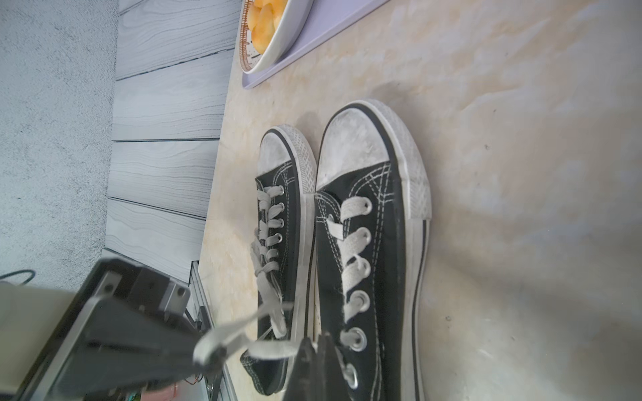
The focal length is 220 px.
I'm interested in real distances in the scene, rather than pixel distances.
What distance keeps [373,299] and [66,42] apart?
28.29 inches

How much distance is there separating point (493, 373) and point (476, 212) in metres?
0.070

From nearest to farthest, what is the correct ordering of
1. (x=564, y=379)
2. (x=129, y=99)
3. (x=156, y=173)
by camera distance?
1. (x=564, y=379)
2. (x=129, y=99)
3. (x=156, y=173)

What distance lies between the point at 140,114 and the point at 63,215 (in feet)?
0.896

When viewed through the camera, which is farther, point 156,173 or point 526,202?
point 156,173

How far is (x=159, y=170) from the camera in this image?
58.5 centimetres

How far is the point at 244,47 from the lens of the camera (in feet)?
1.154

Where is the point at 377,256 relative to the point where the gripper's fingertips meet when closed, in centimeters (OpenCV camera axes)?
(3.1, -2.8, 2.1)

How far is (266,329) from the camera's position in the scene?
0.710 feet

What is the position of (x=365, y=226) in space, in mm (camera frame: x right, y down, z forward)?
(26, 9, 121)

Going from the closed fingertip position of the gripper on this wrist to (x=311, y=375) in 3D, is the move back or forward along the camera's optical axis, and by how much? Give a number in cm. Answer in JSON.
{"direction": "back", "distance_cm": 2.5}

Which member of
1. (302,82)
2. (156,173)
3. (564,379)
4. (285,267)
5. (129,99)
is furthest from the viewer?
(156,173)

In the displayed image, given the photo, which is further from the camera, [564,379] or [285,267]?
[285,267]

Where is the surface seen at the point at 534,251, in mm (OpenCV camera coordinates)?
(95, 17, 98)

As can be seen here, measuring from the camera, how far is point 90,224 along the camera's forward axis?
1.763 ft

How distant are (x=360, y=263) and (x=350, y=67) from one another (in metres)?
0.171

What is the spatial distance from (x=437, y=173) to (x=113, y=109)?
682 millimetres

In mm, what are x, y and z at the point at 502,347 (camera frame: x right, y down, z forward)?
(85, 59, 103)

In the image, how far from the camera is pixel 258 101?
37.9cm

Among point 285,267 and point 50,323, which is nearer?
point 50,323

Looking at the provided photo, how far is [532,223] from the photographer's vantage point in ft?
0.326

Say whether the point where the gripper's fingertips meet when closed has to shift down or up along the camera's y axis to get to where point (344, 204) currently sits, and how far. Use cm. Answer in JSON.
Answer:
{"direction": "up", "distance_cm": 5.3}

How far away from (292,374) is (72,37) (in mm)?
719

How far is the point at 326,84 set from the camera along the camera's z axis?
23.3 cm

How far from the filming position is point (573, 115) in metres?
0.093

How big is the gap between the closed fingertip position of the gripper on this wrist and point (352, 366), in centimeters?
3.0

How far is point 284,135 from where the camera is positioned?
0.230m
